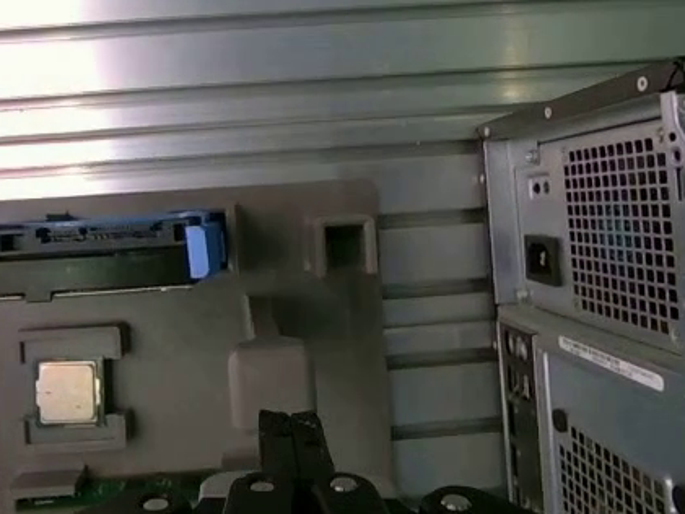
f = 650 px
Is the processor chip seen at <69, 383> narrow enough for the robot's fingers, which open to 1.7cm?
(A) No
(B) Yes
A
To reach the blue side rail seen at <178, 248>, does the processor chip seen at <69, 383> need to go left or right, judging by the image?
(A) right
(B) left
A
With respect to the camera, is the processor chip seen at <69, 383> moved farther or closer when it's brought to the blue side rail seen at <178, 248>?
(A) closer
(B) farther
A
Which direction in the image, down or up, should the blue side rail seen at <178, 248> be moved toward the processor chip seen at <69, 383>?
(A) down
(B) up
A
